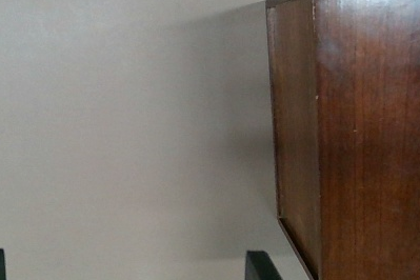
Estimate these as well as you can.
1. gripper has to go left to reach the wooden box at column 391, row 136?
No.
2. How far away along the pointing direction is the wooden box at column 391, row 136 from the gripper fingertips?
Roughly 25.0 centimeters ahead of the tips.
